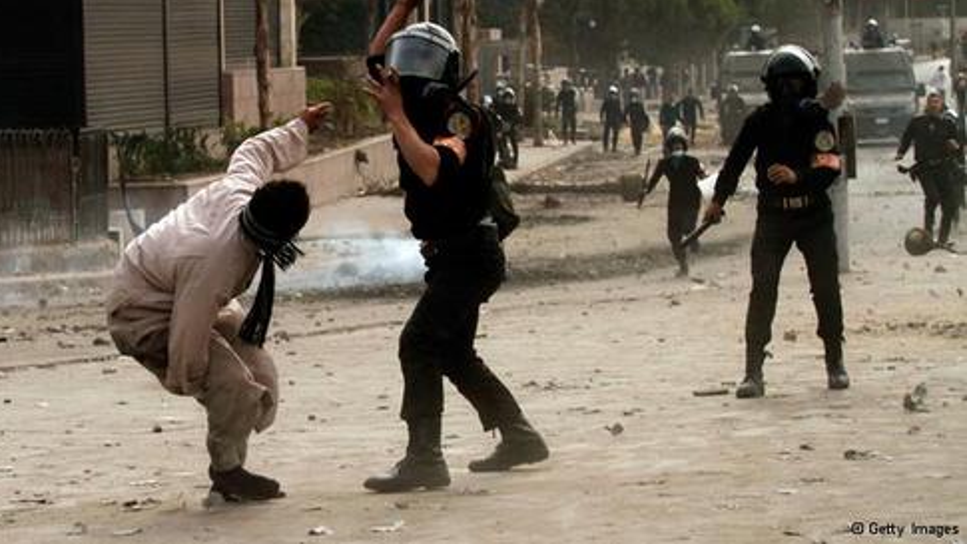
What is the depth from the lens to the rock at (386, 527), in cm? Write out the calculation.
Opposite edges: (370, 531), (405, 523)
Actual size across the view ≈ 11.9 cm
Size in pixels = sqrt((405 - 370)^2 + (531 - 523)^2) = 36 px
Focal length ≈ 2520 px
Depth = focal length * actual size / size in pixels = 2520 * 11.9 / 36 = 833.0 cm
